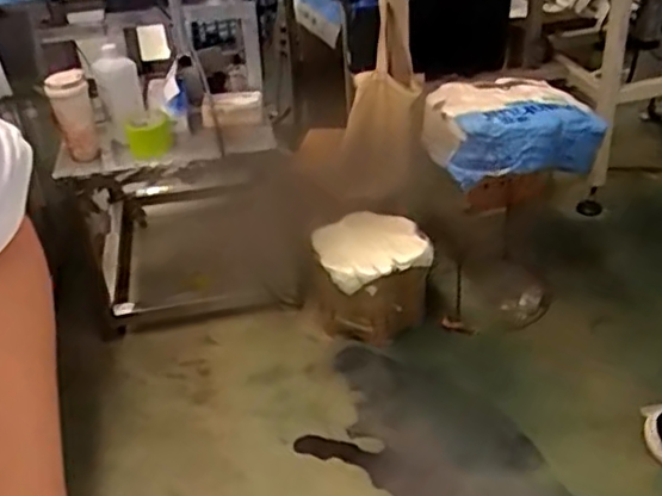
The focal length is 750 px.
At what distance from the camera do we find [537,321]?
1960mm

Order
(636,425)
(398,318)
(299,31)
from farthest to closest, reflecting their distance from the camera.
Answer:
(299,31) → (398,318) → (636,425)

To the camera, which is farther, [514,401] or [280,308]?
[280,308]

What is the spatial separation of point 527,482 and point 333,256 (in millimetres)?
644

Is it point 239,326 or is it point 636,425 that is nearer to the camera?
point 636,425

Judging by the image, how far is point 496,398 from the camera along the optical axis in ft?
5.433

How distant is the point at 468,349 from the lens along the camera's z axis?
5.889 feet

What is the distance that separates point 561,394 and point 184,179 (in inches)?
48.40

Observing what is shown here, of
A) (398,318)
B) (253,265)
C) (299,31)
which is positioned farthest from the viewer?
(299,31)

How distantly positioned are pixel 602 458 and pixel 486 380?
0.982ft

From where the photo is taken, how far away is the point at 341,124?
213.5 centimetres

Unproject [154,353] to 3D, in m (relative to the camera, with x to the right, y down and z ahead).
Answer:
(-0.431, 0.259, 1.862)

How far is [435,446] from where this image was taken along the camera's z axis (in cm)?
157.5

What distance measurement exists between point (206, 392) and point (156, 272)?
58.5 cm

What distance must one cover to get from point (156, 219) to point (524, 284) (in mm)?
1163

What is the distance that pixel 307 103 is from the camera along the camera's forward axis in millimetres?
2383

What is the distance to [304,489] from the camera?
1500mm

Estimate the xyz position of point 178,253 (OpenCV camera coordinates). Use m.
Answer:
(-0.449, 0.016, 2.236)

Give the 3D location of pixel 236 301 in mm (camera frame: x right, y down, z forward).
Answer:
(-255, 144, 2048)

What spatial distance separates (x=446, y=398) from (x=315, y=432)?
0.998 ft

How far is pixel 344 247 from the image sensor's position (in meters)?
1.747

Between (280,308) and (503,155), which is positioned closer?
(503,155)

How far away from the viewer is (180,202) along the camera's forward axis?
2342mm
